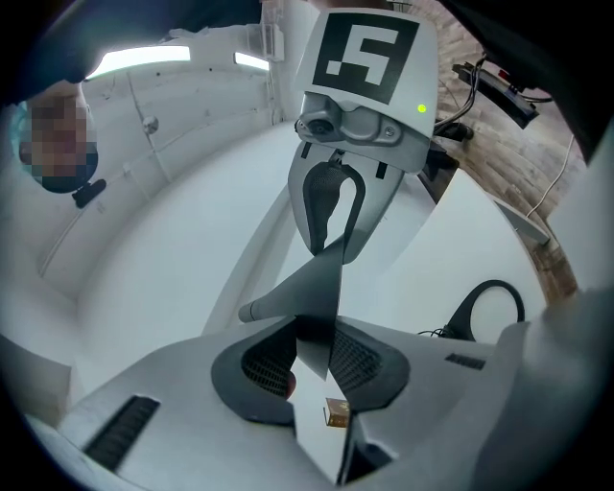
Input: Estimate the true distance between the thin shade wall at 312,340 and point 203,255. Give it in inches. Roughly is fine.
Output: ~30 inches
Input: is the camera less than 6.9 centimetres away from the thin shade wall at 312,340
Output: no
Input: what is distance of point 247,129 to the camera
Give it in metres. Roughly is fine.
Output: ~2.42 metres
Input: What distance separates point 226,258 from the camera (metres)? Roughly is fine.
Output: ~0.63 metres
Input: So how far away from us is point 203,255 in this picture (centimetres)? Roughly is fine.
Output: ~64 centimetres
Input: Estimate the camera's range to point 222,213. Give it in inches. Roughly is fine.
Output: ~33 inches
